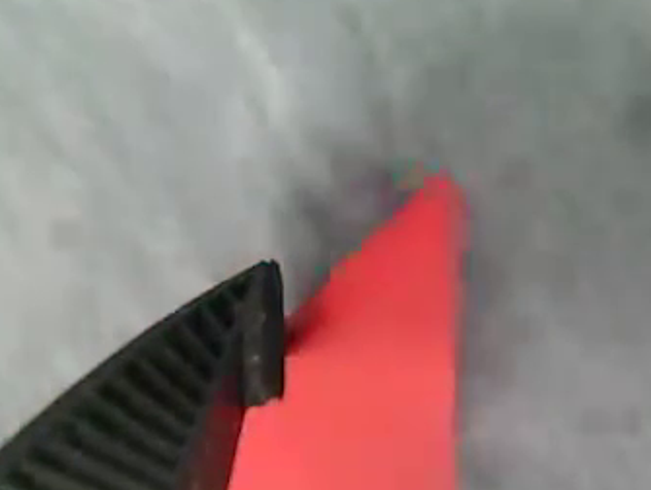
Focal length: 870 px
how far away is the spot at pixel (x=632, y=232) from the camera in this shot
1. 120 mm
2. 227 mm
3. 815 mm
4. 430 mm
1
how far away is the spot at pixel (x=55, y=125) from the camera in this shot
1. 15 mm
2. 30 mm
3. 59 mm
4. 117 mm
4
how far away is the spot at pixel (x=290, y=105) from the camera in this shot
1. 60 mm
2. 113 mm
2
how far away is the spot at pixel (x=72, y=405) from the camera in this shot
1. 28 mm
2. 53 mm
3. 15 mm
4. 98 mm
4
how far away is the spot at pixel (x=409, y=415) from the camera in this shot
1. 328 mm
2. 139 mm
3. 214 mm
2
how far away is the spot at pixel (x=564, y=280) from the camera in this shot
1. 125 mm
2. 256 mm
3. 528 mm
1
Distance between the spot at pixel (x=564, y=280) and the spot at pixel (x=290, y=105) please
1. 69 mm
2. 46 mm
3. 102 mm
2
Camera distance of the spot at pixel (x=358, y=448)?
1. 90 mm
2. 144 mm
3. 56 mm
2
